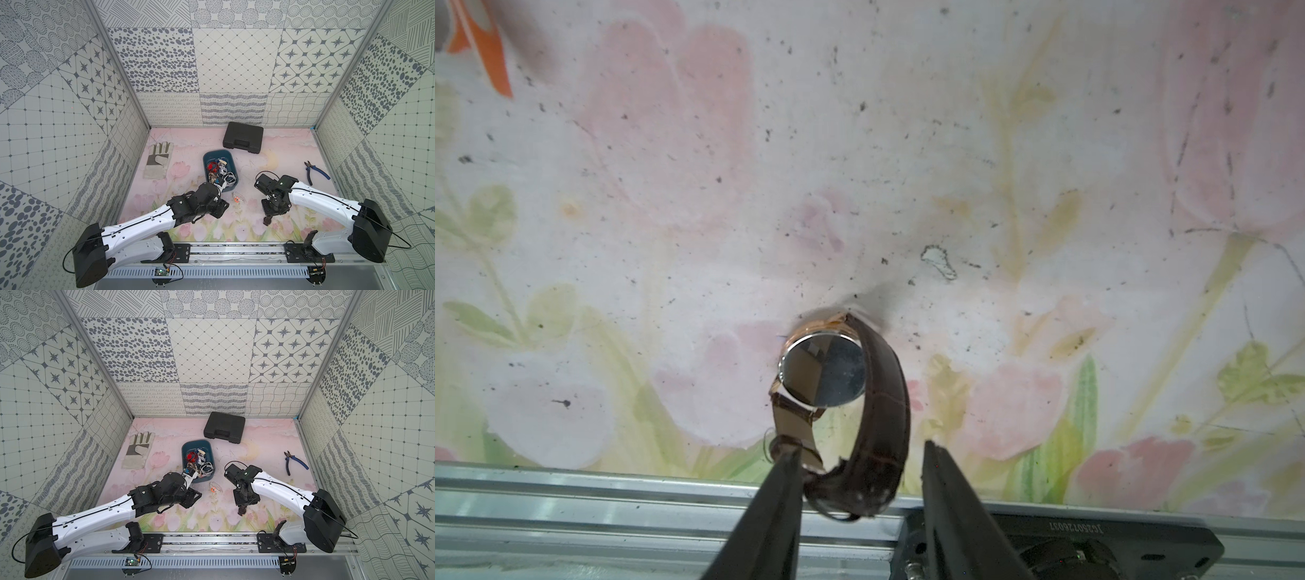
Taken left-right from the claw, the watch at <822, 368> is located 0.6 inches to the left.
The approach depth from the fingertips to the watch at <822, 368> is about 2.2 inches.
